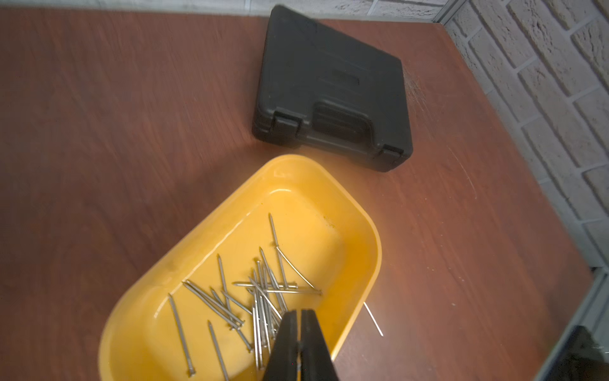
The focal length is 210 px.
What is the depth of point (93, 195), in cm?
23.3
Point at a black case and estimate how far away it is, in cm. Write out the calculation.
Location: (330, 102)
Endpoints: (261, 70), (407, 108)
Size in the image = √((407 - 261)² + (108 - 70)²) = 151 px
Physical size ≈ 22.7 cm
Depth = focal length × physical size / size in the image = 210 × 22.7 / 151 = 31.6 cm
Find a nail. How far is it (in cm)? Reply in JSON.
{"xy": [182, 339], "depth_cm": 21.3}
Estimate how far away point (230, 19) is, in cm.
37.4
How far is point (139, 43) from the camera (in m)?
0.306
